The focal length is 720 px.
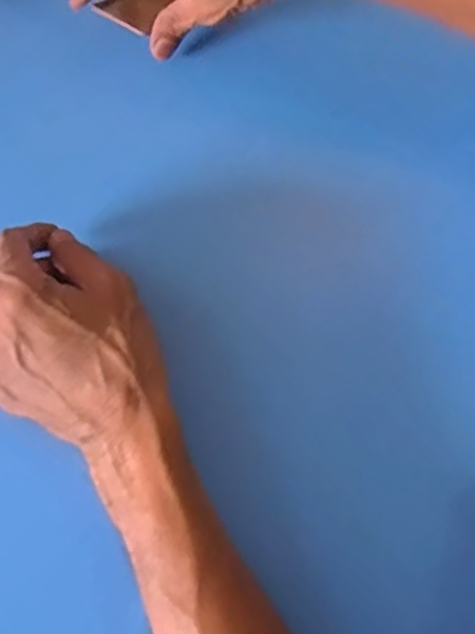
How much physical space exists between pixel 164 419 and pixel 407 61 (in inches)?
11.04

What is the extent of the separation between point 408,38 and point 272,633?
0.35 meters

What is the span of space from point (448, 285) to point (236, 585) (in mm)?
233

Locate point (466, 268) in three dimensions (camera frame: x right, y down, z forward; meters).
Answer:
(0.141, -0.032, 0.457)

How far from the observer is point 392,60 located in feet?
1.49

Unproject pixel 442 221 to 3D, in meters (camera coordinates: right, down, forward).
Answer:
(0.128, -0.061, 0.459)

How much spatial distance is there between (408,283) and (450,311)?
30 millimetres

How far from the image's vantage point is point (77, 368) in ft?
1.10

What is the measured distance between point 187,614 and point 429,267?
0.845ft

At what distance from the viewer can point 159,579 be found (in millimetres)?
315

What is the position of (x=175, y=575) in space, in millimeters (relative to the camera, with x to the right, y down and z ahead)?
(-26, 105, 311)

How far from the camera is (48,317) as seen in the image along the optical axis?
1.096 ft

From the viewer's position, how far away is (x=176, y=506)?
318 mm

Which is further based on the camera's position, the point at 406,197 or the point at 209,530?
the point at 406,197

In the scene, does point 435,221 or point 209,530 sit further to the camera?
point 435,221

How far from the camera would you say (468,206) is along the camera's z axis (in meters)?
0.46

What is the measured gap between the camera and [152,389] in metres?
0.34

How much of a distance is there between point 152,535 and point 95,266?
0.13 m

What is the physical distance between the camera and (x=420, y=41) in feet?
1.48

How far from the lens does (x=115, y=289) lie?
1.160 ft
